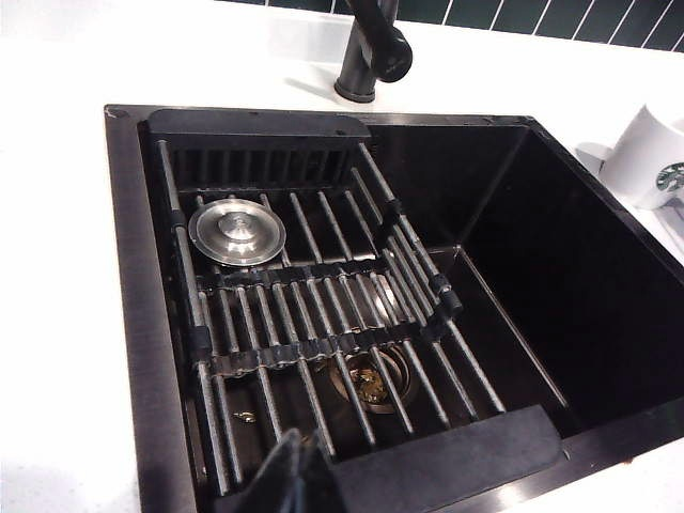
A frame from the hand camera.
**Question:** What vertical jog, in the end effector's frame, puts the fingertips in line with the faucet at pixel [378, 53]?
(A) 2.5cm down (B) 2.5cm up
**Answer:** (B)

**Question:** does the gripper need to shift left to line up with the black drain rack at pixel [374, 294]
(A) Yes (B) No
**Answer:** (B)

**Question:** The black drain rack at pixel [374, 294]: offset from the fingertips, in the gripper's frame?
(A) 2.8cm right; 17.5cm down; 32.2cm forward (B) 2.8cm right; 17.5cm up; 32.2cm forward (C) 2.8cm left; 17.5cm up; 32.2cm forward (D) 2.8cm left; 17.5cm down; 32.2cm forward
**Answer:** (A)

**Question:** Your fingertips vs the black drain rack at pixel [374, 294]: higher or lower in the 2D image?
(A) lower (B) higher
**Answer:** (A)

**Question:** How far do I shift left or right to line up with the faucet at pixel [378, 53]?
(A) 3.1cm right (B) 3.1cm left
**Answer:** (A)

